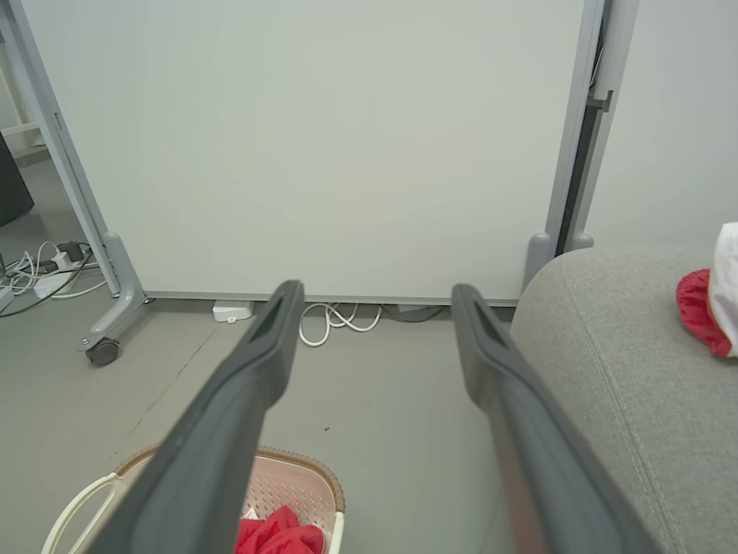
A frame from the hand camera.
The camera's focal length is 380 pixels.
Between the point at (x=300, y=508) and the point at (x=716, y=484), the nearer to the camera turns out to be the point at (x=716, y=484).
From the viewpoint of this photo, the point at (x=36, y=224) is 165.6 cm away.
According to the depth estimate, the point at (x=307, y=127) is 68.4 cm from the camera.
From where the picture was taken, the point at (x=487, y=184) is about 69.1 cm away.
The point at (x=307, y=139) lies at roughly 69.5 cm from the camera.
